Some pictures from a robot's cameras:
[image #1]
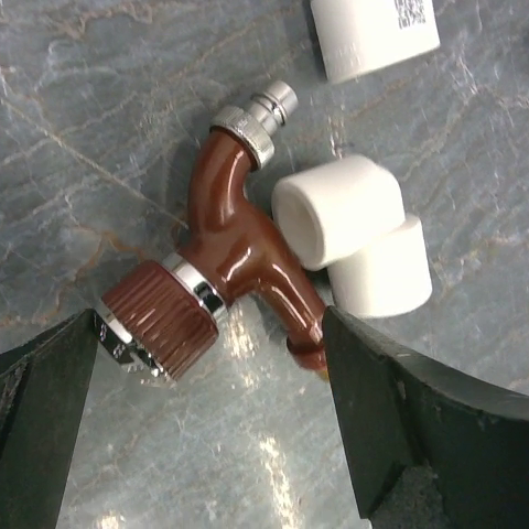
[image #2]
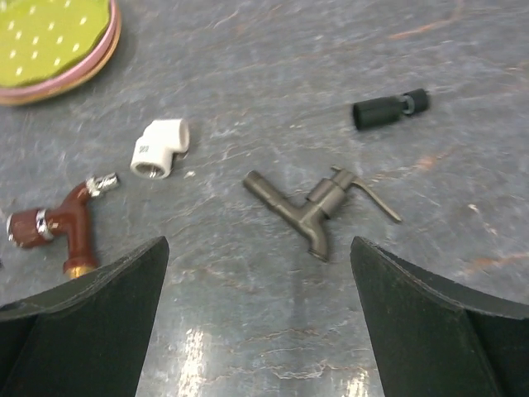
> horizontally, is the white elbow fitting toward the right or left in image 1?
right
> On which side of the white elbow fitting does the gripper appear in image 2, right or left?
right
